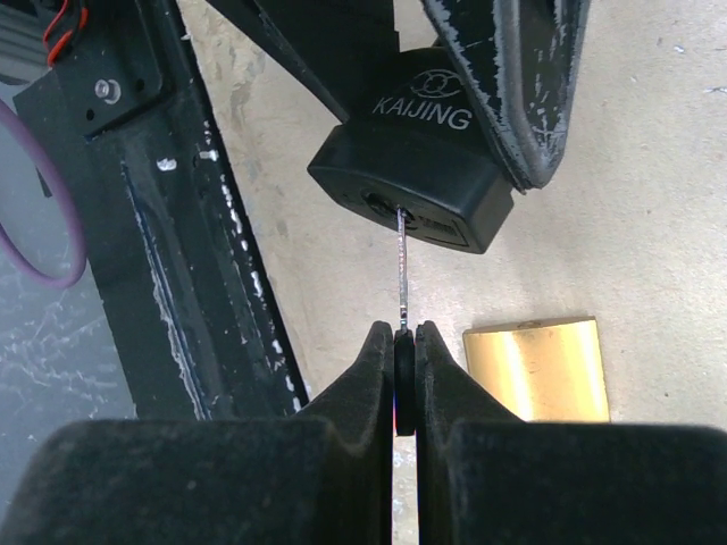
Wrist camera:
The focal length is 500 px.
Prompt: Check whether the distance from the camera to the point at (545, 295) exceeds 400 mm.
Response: no

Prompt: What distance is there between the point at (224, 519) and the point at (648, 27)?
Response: approximately 226 mm

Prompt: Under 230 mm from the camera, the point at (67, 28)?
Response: no

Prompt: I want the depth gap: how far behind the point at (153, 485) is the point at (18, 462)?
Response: approximately 330 mm

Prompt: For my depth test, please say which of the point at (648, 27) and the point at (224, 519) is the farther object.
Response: the point at (648, 27)

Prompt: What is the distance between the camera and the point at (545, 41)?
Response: approximately 99 mm

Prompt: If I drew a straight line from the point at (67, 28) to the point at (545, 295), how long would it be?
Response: approximately 302 mm

